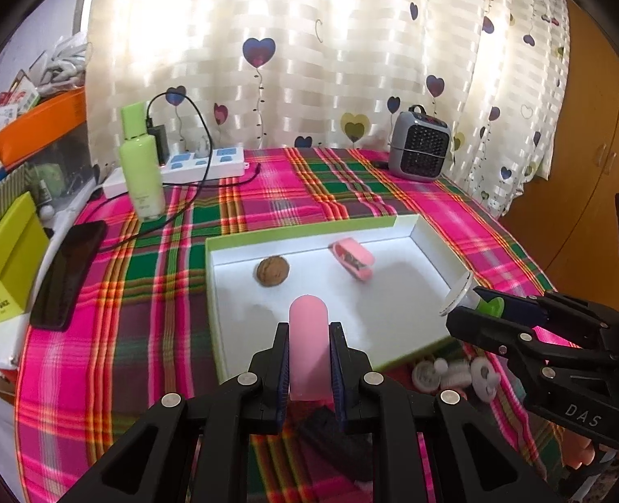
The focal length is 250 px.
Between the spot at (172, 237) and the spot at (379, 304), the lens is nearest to the spot at (379, 304).
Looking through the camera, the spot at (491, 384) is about 143 mm away.
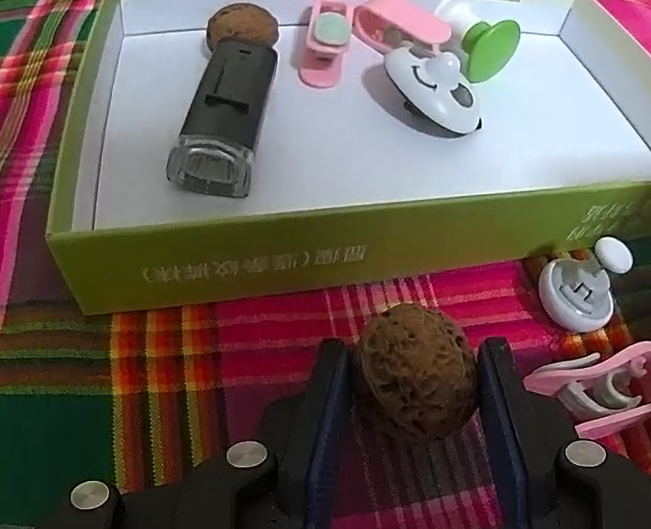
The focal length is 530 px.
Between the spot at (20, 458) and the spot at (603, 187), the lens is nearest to the spot at (20, 458).
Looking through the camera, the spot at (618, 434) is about 134 mm away.
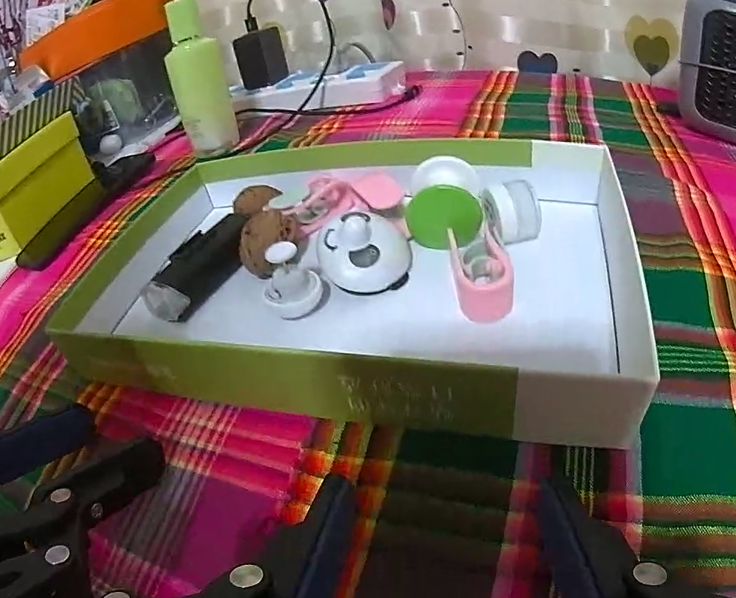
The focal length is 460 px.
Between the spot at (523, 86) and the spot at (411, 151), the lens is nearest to the spot at (411, 151).
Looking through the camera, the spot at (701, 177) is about 235 mm away.
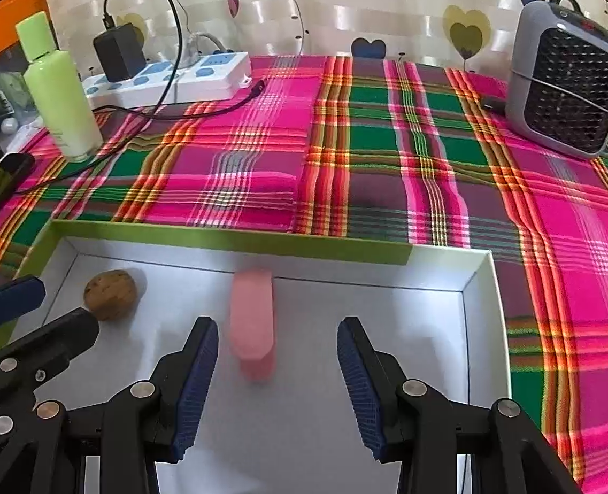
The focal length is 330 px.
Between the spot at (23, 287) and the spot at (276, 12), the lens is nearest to the spot at (23, 287).
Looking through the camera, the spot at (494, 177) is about 212 mm away.
